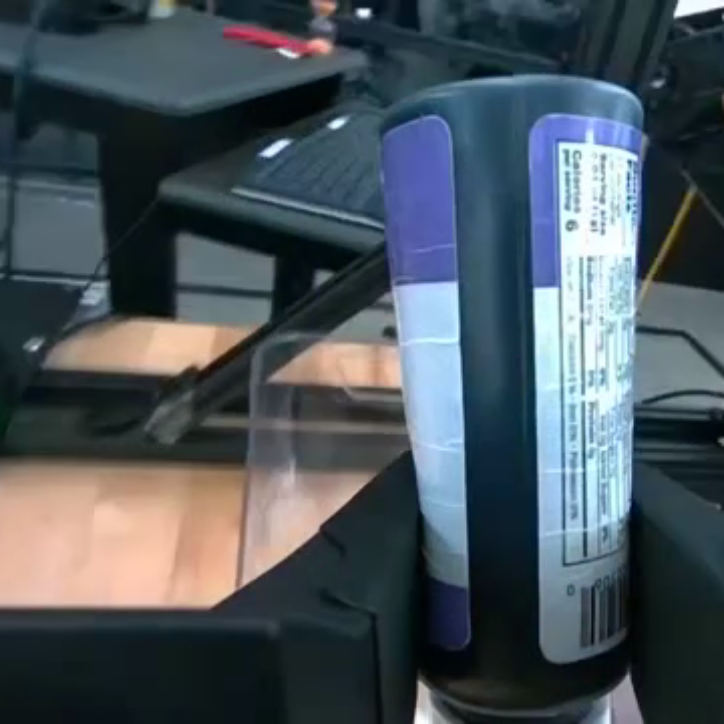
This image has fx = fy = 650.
What does the purple-and-white label near x=419, y=192 measure lengthwise?
A) 6.5 cm B) 3.4 cm
A) 6.5 cm
